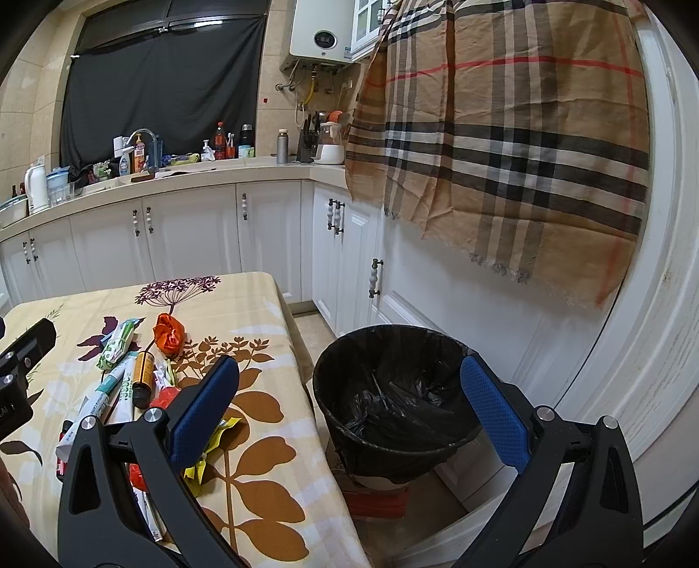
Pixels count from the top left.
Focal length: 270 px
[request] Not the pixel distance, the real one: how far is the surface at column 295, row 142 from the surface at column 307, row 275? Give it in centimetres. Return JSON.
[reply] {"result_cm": 87.8}
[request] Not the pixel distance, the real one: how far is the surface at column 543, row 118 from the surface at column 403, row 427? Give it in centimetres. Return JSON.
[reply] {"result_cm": 50.4}
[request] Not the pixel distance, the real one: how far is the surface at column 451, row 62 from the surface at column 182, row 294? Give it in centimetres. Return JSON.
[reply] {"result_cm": 60.6}
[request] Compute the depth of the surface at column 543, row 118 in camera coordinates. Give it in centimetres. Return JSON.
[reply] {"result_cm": 22.7}
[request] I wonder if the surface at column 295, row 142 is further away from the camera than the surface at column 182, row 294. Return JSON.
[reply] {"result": true}
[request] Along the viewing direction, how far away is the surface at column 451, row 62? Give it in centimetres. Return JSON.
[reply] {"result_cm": 31.4}
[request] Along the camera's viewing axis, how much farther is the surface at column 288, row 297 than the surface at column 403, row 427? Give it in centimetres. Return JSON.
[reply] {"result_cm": 100.5}
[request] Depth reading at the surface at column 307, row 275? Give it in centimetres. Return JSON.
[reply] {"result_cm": 138.7}
